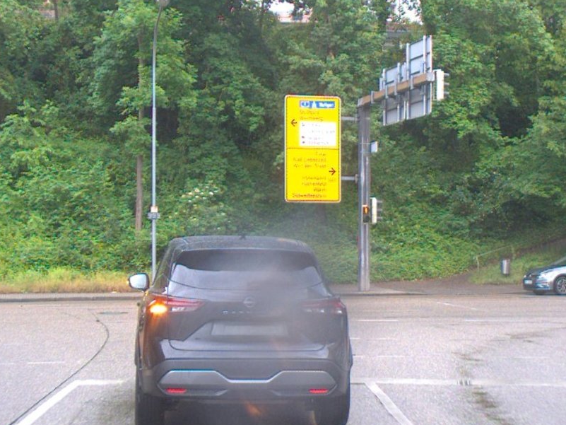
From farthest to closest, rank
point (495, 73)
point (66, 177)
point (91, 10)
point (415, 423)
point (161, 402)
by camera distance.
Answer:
point (495, 73), point (91, 10), point (66, 177), point (415, 423), point (161, 402)

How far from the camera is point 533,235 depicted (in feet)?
163

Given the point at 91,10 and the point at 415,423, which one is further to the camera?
the point at 91,10

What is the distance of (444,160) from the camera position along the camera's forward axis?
5069 cm

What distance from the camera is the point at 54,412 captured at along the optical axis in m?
11.0

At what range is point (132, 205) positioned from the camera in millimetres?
45459

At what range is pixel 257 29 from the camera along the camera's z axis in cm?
5728

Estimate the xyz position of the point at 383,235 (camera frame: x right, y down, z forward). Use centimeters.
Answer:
(409, 90, 4666)

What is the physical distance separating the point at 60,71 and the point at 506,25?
21902 millimetres

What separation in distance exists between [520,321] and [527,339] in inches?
225

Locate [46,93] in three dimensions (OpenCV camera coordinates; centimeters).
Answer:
(-1124, -537, 5452)

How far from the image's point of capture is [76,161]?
1868 inches

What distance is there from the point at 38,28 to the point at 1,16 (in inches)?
476

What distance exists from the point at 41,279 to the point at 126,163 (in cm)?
870

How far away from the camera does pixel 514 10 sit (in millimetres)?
48033

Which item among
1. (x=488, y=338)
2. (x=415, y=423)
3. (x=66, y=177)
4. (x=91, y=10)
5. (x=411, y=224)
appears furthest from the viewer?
(x=91, y=10)

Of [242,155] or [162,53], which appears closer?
[162,53]

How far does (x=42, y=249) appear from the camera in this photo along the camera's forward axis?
138 ft

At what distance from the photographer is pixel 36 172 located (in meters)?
45.0

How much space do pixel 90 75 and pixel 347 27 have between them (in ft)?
38.3

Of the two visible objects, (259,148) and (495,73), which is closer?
(259,148)

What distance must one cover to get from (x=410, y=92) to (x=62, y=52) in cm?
2426

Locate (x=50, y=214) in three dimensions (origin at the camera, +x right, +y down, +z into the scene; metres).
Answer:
(-8.94, 0.08, 43.89)
